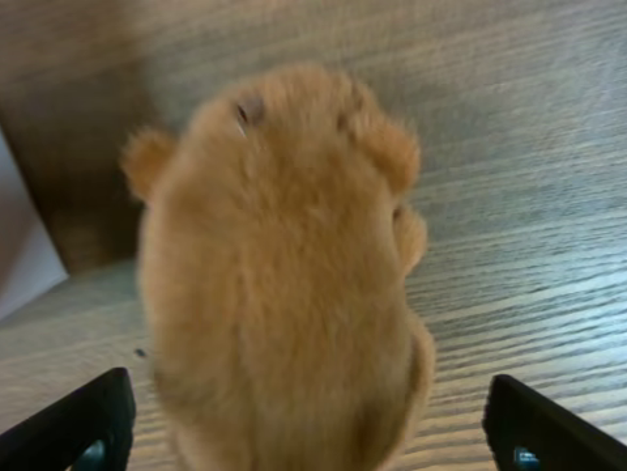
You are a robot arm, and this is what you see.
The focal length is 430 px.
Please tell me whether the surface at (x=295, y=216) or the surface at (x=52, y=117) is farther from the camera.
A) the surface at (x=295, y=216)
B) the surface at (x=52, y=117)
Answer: B
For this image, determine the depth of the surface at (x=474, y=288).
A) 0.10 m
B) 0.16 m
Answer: B
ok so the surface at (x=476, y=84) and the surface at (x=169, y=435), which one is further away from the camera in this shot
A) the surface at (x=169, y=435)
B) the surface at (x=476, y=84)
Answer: A
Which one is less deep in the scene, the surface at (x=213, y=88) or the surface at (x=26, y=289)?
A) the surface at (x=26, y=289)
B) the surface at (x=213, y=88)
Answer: B
